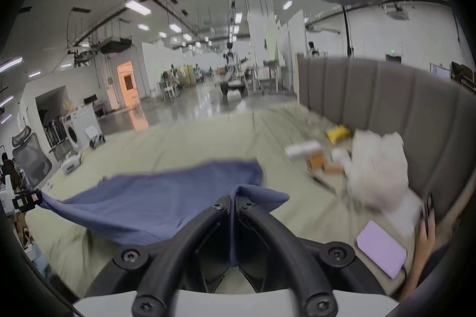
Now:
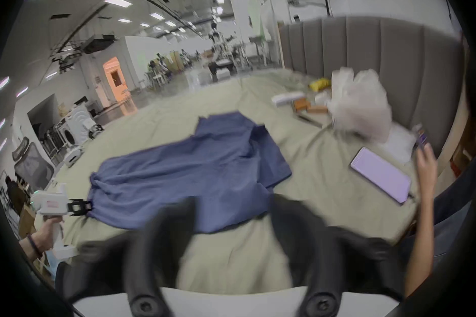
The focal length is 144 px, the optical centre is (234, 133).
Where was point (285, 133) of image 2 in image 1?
[297, 199]
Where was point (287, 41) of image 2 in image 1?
[305, 76]
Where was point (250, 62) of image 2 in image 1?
[261, 85]
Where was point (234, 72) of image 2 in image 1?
[245, 95]
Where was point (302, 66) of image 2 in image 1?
[319, 106]
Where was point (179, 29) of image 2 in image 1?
[195, 43]
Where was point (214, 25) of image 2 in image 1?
[230, 45]
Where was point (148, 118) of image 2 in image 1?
[151, 144]
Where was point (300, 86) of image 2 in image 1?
[316, 133]
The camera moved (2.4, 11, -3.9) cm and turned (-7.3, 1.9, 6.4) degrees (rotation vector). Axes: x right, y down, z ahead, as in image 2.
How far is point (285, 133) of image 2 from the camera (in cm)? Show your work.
Match in image 1: (297, 199)
Lens distortion: too large to triangulate
Depth by eye ~ 38.6 cm
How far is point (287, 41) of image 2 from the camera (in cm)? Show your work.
Match in image 1: (305, 76)
Lens distortion: too large to triangulate
Depth by eye ~ 81.8 cm
